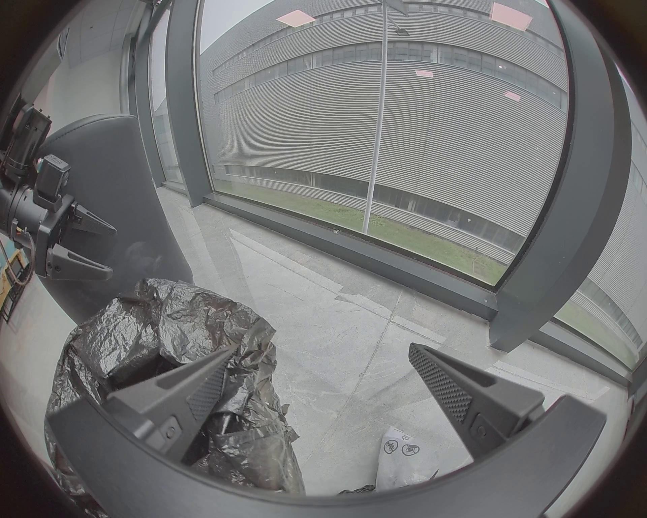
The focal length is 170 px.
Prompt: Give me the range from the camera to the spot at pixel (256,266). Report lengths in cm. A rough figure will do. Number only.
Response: 49

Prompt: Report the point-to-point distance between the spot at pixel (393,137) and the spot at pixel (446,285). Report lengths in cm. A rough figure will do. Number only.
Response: 38

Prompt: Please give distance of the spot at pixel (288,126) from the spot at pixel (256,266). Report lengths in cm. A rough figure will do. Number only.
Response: 45

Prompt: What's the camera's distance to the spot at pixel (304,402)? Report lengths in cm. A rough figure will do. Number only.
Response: 24

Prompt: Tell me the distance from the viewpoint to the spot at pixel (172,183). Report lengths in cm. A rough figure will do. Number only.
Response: 129

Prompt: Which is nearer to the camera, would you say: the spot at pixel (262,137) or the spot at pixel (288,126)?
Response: spot at pixel (288,126)

